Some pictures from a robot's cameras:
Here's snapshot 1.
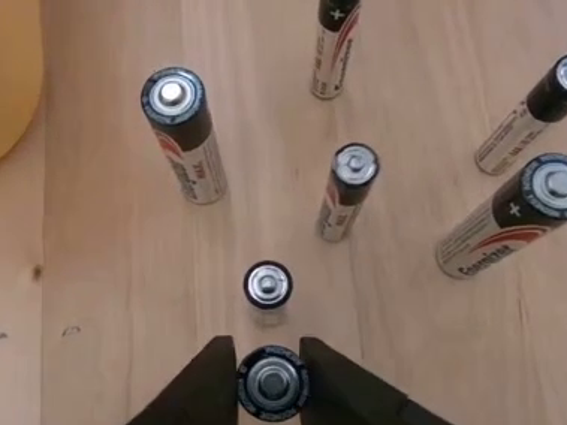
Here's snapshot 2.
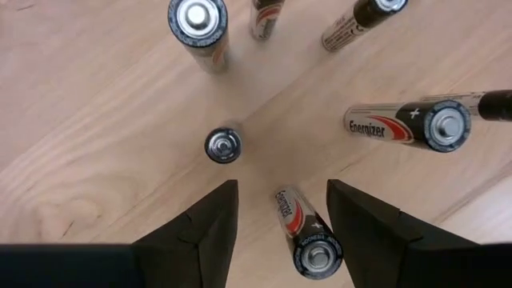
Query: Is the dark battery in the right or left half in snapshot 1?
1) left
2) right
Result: 1)
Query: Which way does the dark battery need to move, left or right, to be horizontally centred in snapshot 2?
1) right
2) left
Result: 2)
